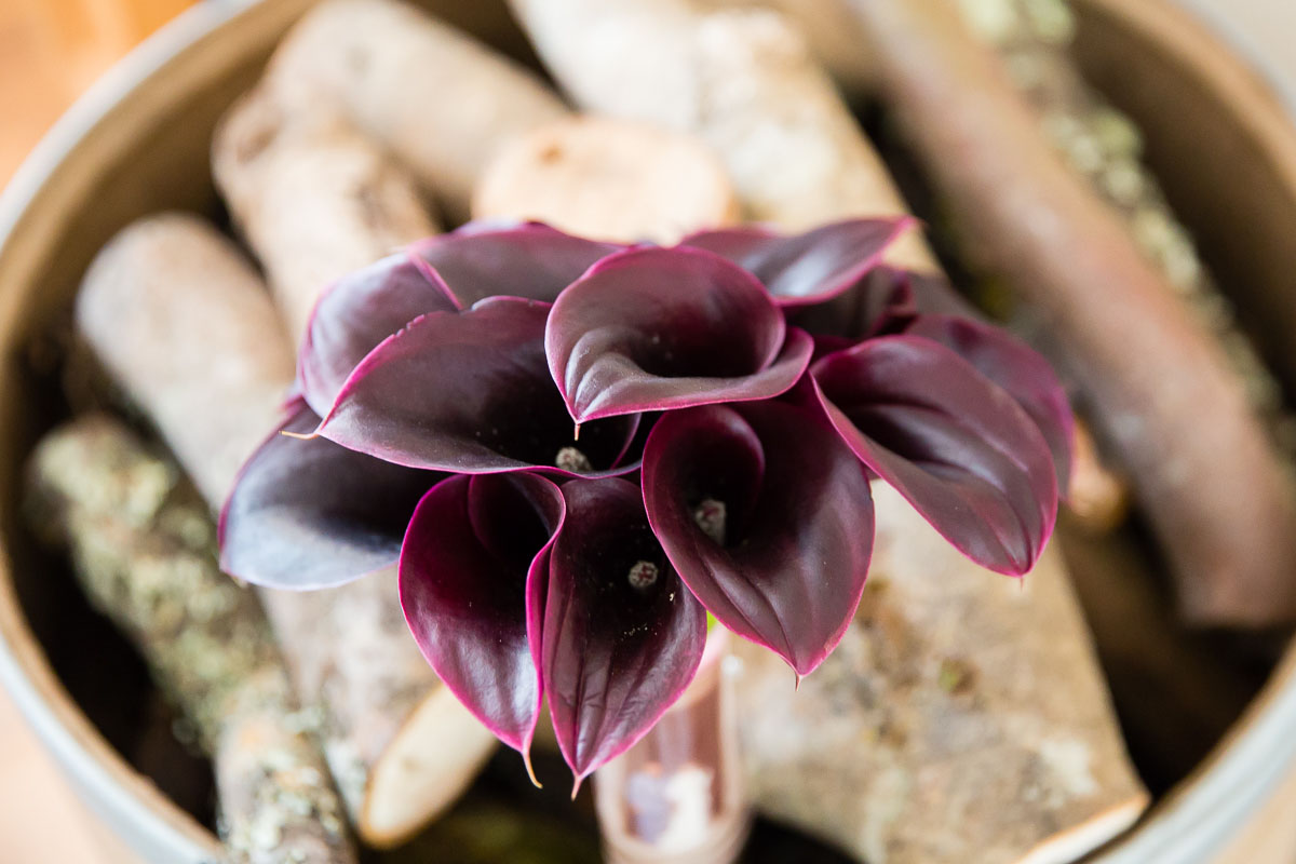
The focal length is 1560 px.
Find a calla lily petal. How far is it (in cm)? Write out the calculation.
Location: (469, 397)
Endpoints: (348, 385), (635, 419)
Size in pixels = sqrt((635 - 348)^2 + (419 - 385)^2) = 289 px
Physical size ≈ 6.5 cm
Depth = focal length * physical size / size in pixels = 1560 * 6.5 / 289 = 35.1 cm
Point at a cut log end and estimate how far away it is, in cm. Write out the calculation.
Location: (608, 181)
Endpoints: (484, 174), (732, 189)
Size in pixels = sqrt((732 - 484)^2 + (189 - 174)^2) = 248 px
Physical size ≈ 8.9 cm
Depth = focal length * physical size / size in pixels = 1560 * 8.9 / 248 = 56.0 cm
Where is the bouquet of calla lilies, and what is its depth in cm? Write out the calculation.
Location: (642, 453)
Endpoints: (227, 504), (1069, 414)
Size in pixels = sqrt((1069 - 227)^2 + (504 - 414)^2) = 847 px
Physical size ≈ 19.1 cm
Depth = focal length * physical size / size in pixels = 1560 * 19.1 / 847 = 35.2 cm
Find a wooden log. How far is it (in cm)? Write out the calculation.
Location: (227, 410)
Endpoints: (129, 229), (434, 815)
Size in pixels = sqrt((434 - 129)^2 + (815 - 229)^2) = 661 px
Physical size ≈ 23.3 cm
Depth = focal length * physical size / size in pixels = 1560 * 23.3 / 661 = 55.0 cm
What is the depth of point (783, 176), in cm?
58.1
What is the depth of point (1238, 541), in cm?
54.7
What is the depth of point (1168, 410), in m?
0.561
